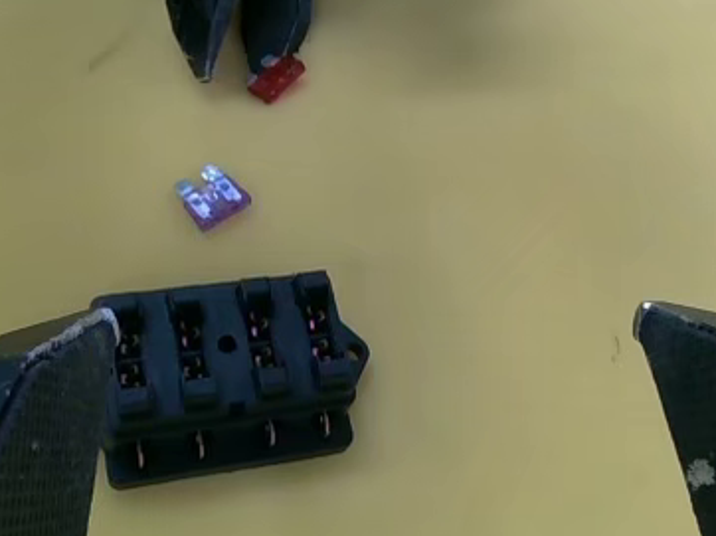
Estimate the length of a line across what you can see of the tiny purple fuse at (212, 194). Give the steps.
Physical size ≈ 1.8 cm
Edges: (186, 211), (233, 182)
Apparent size = sqrt((233 - 186)^2 + (211 - 182)^2) = 55 px
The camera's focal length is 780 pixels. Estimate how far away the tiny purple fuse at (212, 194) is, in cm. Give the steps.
Depth = focal length * physical size / apparent size = 780 * 1.8 / 55 = 25.5 cm
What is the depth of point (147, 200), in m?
0.237
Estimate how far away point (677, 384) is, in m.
0.096
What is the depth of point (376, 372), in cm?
22.5
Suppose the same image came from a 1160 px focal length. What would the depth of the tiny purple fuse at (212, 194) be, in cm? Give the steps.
Depth = focal length * physical size / apparent size = 1160 * 1.8 / 55 = 38.0 cm
